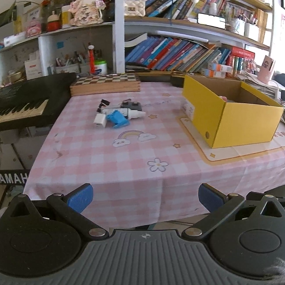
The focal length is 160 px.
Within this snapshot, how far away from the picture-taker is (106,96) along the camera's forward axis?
0.60 m

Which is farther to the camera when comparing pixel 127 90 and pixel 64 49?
pixel 64 49

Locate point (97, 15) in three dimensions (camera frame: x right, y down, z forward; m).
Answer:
(-0.194, -0.547, 0.532)

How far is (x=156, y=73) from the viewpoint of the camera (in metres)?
0.77

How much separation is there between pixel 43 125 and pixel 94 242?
54.7 centimetres

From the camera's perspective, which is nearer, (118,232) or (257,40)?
(118,232)

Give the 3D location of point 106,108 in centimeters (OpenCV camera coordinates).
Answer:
(-10.2, -9.5, 44.4)

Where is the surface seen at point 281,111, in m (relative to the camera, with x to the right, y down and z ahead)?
(0.377, -0.088, 0.320)

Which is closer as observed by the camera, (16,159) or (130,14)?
(130,14)

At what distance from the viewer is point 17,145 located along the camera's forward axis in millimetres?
909

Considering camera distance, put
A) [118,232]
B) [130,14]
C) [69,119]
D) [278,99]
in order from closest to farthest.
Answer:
[118,232], [69,119], [130,14], [278,99]

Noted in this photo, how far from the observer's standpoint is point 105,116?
1.327 ft

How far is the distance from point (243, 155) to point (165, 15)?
75.8 centimetres

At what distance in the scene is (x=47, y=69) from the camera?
72.2cm

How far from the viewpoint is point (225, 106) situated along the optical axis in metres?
0.29

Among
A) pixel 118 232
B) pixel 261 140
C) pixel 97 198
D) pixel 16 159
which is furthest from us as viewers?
pixel 16 159

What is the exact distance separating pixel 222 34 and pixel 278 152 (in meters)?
0.73

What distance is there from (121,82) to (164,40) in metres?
0.36

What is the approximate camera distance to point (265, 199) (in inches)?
2.92

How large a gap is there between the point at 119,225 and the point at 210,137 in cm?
30.8

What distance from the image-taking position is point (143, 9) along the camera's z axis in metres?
0.56

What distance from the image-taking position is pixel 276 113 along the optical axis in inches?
12.72

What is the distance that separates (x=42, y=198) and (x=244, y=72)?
1096 mm
